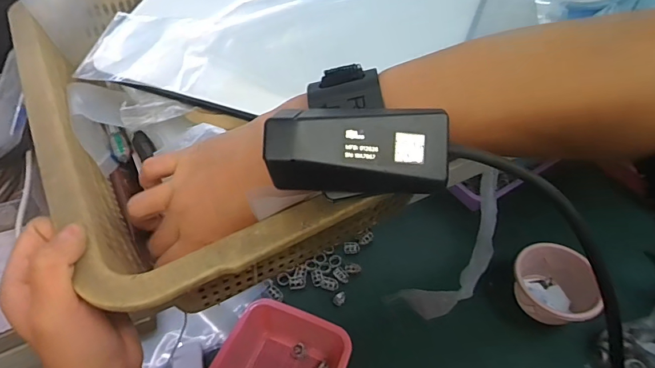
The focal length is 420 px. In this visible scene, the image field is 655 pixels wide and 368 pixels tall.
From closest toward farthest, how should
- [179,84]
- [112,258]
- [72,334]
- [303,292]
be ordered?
1. [72,334]
2. [112,258]
3. [179,84]
4. [303,292]

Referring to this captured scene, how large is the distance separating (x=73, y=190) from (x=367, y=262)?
0.706 meters

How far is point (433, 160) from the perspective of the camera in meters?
0.157

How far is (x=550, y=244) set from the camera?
790 mm

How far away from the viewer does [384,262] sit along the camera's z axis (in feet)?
2.900

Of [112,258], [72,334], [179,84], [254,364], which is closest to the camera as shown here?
[72,334]

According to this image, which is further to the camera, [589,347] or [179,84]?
[589,347]

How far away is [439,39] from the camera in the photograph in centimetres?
30.8

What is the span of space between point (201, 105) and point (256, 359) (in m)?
0.543

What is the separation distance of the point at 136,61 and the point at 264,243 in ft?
0.728

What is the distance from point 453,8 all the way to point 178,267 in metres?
0.270

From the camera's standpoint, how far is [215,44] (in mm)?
336

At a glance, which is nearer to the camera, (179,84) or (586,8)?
(179,84)

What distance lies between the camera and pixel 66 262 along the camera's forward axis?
194mm

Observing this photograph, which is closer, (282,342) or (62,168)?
(62,168)

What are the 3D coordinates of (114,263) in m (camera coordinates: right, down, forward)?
(-0.110, 0.041, 0.216)

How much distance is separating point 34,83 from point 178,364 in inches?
21.28

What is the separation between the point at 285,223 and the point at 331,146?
2.98 inches

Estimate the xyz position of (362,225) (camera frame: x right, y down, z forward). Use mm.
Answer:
(73, 87, 885)

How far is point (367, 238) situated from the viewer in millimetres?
881

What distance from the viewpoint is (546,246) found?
797 millimetres

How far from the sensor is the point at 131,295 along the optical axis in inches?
7.60

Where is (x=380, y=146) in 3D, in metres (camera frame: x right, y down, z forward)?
(0.020, -0.014, 0.156)
